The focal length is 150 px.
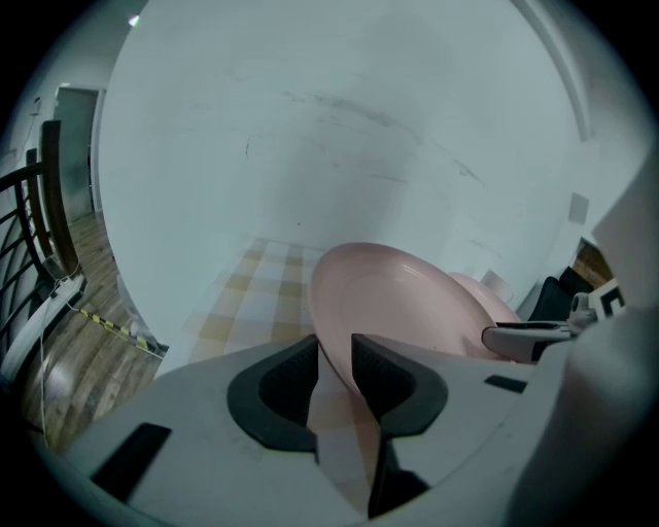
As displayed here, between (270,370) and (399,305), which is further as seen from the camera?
(399,305)

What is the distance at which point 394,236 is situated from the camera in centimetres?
33.7

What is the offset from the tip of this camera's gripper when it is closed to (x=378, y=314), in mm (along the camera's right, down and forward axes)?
(38, 0, 39)

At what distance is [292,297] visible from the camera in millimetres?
197

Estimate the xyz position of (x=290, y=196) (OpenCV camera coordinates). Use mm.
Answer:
(-79, -123, 272)

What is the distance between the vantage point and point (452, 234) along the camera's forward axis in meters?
0.35

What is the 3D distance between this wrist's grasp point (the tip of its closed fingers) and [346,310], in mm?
32

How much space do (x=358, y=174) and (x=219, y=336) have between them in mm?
318

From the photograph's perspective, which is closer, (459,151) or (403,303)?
(403,303)

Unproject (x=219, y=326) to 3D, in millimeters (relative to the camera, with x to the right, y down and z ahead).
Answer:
(-116, 67, 131)

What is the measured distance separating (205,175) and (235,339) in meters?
0.30

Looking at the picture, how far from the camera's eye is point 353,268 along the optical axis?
6.52 inches

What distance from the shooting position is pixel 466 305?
16.4cm

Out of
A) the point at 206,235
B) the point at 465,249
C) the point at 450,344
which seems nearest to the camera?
the point at 450,344

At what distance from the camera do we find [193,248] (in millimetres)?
293

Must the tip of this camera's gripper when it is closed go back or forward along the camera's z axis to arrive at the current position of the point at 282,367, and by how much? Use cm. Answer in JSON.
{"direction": "back", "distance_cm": 4.5}

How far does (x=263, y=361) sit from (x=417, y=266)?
20.7 cm

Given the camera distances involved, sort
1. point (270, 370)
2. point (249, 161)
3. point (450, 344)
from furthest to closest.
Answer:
point (249, 161) → point (450, 344) → point (270, 370)

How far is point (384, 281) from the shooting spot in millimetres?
176

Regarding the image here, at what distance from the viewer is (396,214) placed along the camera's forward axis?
312 mm

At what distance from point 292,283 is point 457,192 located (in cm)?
41.5

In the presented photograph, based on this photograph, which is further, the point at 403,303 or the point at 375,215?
the point at 375,215

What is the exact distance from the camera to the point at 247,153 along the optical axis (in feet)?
0.73

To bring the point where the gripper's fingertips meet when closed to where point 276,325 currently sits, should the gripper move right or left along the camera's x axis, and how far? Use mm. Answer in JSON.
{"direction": "left", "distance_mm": 69}

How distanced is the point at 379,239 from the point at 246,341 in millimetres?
308

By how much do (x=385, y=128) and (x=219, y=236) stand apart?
396 mm

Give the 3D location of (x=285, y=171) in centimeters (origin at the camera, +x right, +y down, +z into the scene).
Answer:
(-8.5, -16.2, 24.9)
